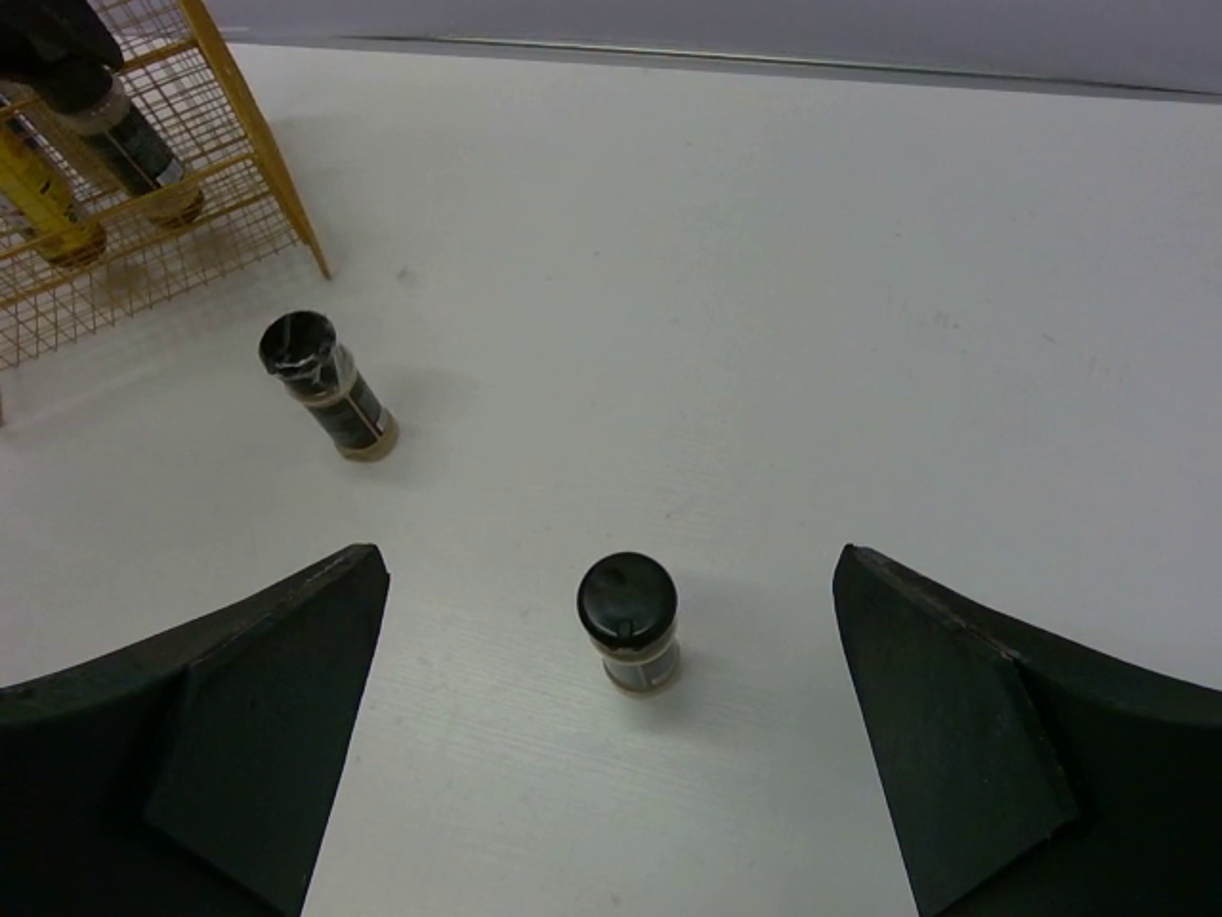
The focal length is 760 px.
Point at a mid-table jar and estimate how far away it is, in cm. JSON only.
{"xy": [325, 383], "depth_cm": 39.9}
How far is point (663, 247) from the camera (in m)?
0.534
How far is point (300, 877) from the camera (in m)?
0.111
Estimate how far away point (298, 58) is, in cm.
70.2
